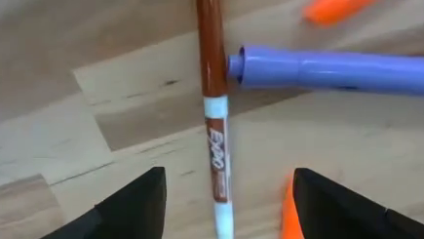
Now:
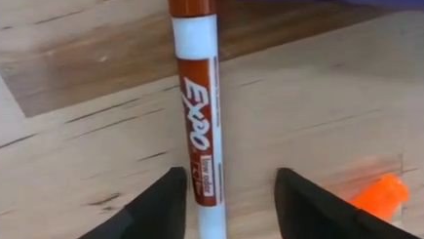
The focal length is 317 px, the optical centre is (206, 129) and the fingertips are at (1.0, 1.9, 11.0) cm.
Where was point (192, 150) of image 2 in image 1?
[213, 169]
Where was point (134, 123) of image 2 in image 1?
[177, 153]
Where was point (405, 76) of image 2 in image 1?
[335, 122]
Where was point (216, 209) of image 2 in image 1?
[227, 206]
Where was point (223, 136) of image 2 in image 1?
[231, 160]
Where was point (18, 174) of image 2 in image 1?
[100, 187]
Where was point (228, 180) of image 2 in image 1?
[236, 187]
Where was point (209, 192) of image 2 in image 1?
[223, 194]
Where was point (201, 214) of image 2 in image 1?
[217, 209]
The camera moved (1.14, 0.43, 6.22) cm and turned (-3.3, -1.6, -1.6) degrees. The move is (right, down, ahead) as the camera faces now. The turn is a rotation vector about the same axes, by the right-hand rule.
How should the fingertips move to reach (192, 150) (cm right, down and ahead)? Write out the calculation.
Match in image 1: (213, 169)
Lens distortion: small
Corrected for the turn = (213, 169) rotated by (3.3, 1.6, 1.6) degrees = (221, 151)
Parallax in x = 221 - 192 = 29 px
Pixels from centre = 221 - 206 = 15 px
Depth = (focal length · move right - pixels from centre · move ahead) / parallax = (317 · 1.14 - 15 · 6.22) / 29 = (361.38 - 93.3) / 29 = 268.08 / 29 = 9.2 cm
Right of the camera = (x - centre x) · depth / focal length = (192 - 206) · 9.2 / 317 = -0.4 cm
Down from the camera = (y - centre y) · depth / focal length = (150 - 129) · 9.2 / 317 = 0.6 cm
From the fingertips = (right, down, depth) - fingertips = (-0.4, 0.6, 9.2) - (1.0, 1.9, 11.0) = (-1.4, -1.3, -1.8) cm
Is that point where the fingertips would close? maybe
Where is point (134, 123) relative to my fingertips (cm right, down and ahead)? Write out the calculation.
Match in image 1: (177, 153)
Lens distortion: small
Corrected for the turn = (177, 153) rotated by (3.3, 1.6, 1.6) degrees = (186, 134)
Parallax in x = 186 - 134 = 52 px
Pixels from centre = 186 - 206 = -20 px
Depth = (focal length · move right - pixels from centre · move ahead) / parallax = (317 · 1.14 - (-20) · 6.22) / 52 = (361.38 - (-124.4)) / 52 = 485.78 / 52 = 9.3 cm
Right of the camera = (x - centre x) · depth / focal length = (134 - 206) · 9.3 / 317 = -2.1 cm
Down from the camera = (y - centre y) · depth / focal length = (123 - 129) · 9.3 / 317 = -0.2 cm
From the fingertips = (right, down, depth) - fingertips = (-2.1, -0.2, 9.3) - (1.0, 1.9, 11.0) = (-3.1, -2.1, -1.7) cm
Is that point where the fingertips would close? no
